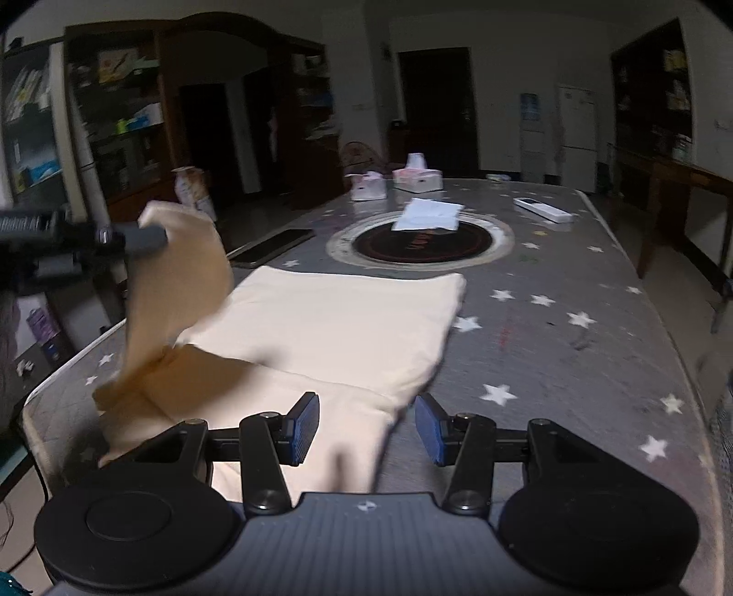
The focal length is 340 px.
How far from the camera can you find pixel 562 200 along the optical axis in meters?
0.732

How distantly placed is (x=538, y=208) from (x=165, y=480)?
735mm

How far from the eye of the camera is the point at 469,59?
141.03 inches

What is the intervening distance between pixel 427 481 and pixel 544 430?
126 millimetres

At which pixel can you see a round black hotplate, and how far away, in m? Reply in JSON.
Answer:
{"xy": [422, 239], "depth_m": 0.561}

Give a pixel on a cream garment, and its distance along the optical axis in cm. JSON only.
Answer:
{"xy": [339, 321], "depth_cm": 34.5}

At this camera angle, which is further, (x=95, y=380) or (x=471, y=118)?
(x=471, y=118)

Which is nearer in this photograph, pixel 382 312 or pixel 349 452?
pixel 349 452

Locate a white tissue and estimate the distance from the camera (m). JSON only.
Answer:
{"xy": [431, 213], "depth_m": 0.653}

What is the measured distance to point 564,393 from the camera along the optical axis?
0.227 meters

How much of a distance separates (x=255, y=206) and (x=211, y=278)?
15.592 feet

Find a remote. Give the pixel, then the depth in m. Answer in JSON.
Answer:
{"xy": [543, 210], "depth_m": 0.606}

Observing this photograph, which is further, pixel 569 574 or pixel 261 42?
pixel 261 42

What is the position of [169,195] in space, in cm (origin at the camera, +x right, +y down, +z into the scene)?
(-139.1, -85.9, 201.3)

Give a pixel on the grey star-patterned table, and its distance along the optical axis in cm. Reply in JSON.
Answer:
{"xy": [573, 349], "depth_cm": 26.7}

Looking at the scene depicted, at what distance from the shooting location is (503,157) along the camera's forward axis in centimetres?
416.5

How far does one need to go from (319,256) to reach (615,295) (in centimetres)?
43.3

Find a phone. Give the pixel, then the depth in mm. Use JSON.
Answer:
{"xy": [270, 245], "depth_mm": 587}

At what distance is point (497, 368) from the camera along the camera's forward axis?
0.264 meters

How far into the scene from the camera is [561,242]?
485 millimetres

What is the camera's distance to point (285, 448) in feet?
0.290

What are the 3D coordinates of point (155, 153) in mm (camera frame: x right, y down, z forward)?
(-1595, -1235, 1992)

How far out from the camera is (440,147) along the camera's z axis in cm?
439.0
